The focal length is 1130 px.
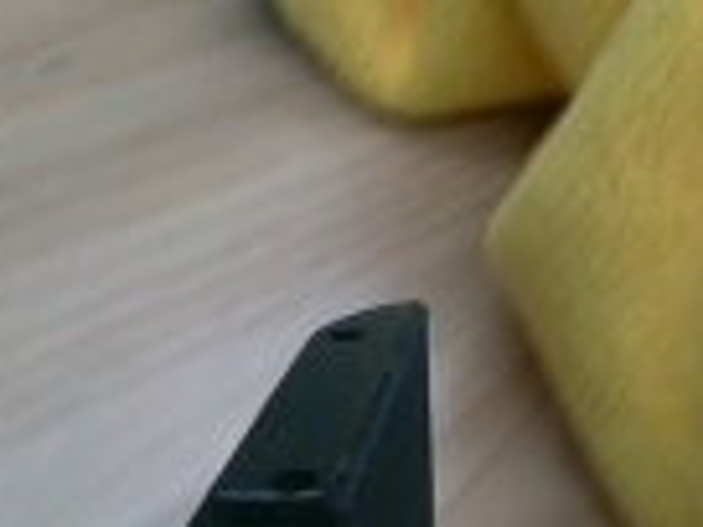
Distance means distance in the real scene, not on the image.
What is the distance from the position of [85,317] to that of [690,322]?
0.286 feet

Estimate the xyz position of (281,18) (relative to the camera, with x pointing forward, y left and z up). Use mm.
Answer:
(218, 12, 45)

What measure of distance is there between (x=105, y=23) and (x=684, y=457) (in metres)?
0.128

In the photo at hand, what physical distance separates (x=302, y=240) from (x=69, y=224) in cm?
3.5

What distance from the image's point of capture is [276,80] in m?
0.209

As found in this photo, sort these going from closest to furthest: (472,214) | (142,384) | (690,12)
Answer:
(690,12) → (142,384) → (472,214)

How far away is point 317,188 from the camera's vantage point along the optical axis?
19.4cm

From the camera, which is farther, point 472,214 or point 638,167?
point 472,214

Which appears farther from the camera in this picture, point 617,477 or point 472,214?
point 472,214

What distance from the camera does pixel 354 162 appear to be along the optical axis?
0.199m

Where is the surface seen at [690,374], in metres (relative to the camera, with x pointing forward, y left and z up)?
(0.147, -0.046, -0.015)

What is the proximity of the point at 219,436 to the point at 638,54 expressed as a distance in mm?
78

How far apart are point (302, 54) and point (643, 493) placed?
0.105 m

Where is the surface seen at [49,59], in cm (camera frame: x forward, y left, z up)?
(20.4, 4.9, 3.4)

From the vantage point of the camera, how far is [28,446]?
159 millimetres

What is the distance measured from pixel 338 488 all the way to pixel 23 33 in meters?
0.153

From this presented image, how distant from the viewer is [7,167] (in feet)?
0.619

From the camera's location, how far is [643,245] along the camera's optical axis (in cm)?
14.9

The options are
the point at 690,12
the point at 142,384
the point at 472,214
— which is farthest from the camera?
the point at 472,214

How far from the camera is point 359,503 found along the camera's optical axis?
7.5cm

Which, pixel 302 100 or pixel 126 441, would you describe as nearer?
pixel 126 441

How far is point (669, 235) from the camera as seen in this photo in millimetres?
147

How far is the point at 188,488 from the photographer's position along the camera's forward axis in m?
0.158
